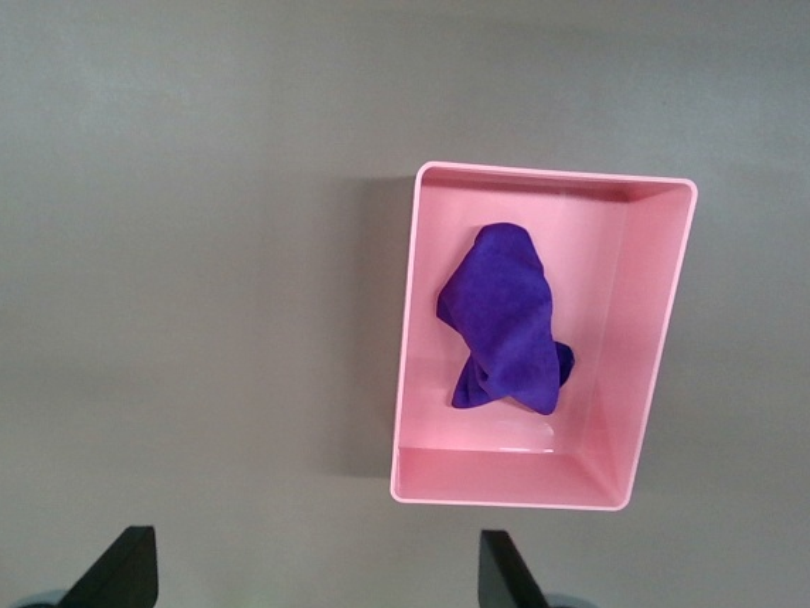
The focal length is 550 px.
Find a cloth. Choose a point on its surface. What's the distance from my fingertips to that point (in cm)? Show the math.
Where the fingertips would meet: pixel (324, 542), depth: about 16.4 cm
Cloth: pixel (507, 313), depth: about 55.0 cm
Forward = object depth - fingertip depth = 55.0 - 16.4 = 38.6 cm
Right of the fingertips: about 15.9 cm
Down from the fingertips: about -8.8 cm
Total distance = sqrt(forward^2 + right^2 + down^2) = sqrt(38.6^2 + 15.9^2 + (-8.8)^2) = 42.7 cm
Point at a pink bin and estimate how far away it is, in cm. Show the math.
Pixel: (527, 489)
Opposite edges: (403, 329), (661, 350)
Size in pixels = sqrt((661 - 403)^2 + (350 - 329)^2) = 259 px
Real size: about 25.0 cm
Distance = focal length * real size / size in pixels = 550 * 25.0 / 259 = 53.1 cm
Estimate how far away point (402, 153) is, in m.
0.540
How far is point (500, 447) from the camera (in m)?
0.632
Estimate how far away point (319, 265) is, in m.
0.569
